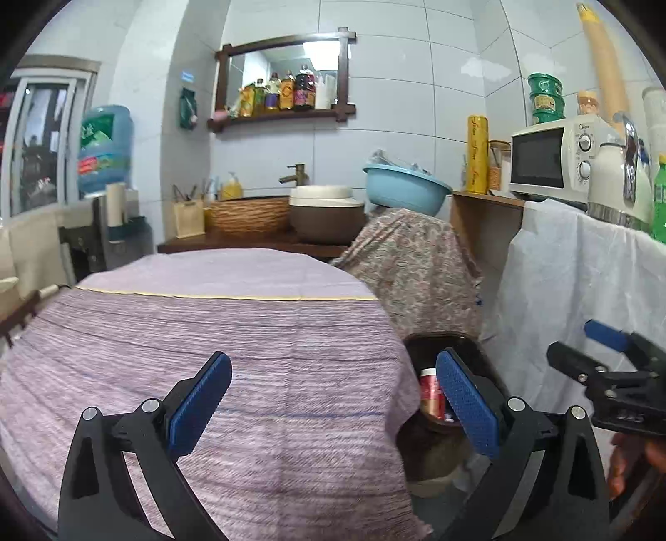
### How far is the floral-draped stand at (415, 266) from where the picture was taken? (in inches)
31.0 in

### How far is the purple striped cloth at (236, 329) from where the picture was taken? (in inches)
13.4 in

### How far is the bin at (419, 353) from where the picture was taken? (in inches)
24.4 in

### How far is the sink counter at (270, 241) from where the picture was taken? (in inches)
32.7 in

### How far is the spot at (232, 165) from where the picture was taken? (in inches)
46.1 in

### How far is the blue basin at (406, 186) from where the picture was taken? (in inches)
30.8 in

